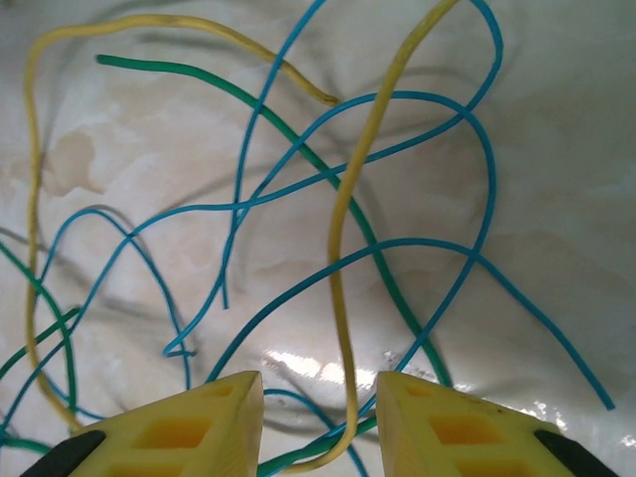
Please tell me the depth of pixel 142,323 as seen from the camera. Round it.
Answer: 0.16 meters
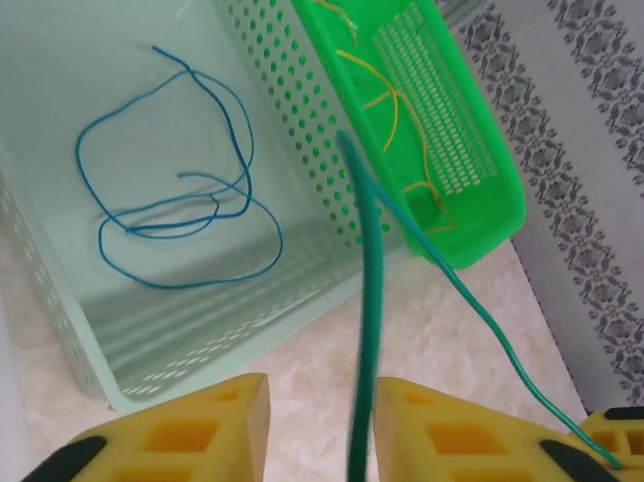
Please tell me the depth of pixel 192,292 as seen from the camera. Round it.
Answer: 0.30 meters
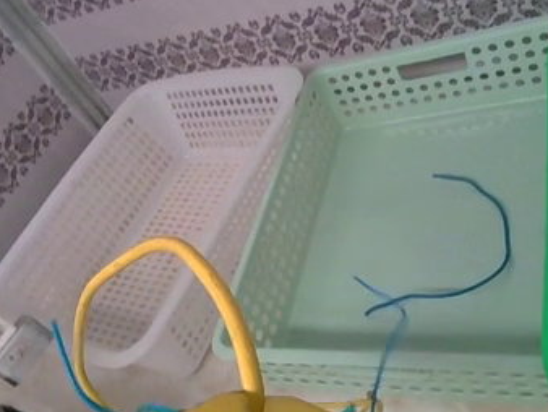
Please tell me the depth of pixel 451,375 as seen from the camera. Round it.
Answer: 0.42 meters
